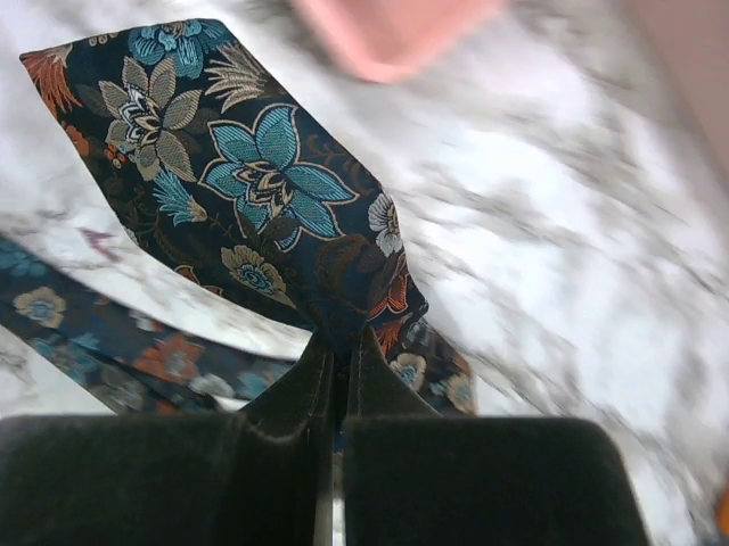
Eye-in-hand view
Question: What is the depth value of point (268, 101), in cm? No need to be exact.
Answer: about 11 centimetres

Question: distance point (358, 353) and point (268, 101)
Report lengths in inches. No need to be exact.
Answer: about 3 inches

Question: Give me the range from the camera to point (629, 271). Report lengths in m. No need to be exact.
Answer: about 0.31 metres

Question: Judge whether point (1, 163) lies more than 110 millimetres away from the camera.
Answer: yes

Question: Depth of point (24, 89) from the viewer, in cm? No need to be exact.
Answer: about 24 centimetres

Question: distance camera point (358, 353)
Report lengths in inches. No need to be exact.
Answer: about 4 inches

